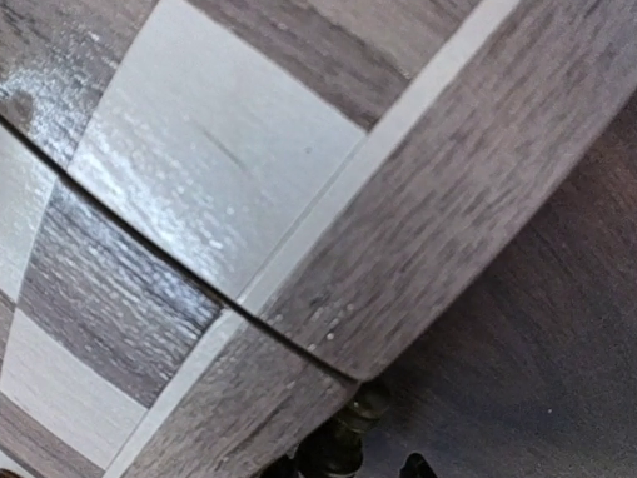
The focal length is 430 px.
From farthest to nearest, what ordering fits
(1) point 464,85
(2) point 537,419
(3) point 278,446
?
(2) point 537,419, (3) point 278,446, (1) point 464,85

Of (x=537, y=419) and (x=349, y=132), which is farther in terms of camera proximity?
(x=537, y=419)

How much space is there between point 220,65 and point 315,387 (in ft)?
0.15

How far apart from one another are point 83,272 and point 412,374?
0.07m

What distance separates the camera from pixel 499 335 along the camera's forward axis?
0.09 meters

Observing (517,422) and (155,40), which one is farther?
(517,422)

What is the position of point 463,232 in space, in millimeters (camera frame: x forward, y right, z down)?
(51, 18, -1)

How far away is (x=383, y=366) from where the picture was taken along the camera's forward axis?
59 mm

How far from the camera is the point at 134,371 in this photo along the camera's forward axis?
0.06m

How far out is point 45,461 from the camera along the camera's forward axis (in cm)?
8.0

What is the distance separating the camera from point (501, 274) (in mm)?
80

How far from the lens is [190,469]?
0.07 m

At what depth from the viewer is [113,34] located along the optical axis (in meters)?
0.05

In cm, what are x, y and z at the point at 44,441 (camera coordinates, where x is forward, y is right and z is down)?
(7.7, -6.4, 4.6)

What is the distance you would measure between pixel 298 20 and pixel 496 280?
62 mm

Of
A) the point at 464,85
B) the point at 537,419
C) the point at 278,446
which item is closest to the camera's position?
the point at 464,85

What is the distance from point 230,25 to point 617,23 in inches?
1.89

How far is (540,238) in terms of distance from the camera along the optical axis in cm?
7.6

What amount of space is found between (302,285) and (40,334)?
0.05 m

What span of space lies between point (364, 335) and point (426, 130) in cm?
2.9

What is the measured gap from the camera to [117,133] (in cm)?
5.0

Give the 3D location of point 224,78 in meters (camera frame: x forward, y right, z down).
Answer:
(0.047, -0.011, -0.019)

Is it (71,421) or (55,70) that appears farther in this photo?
(71,421)
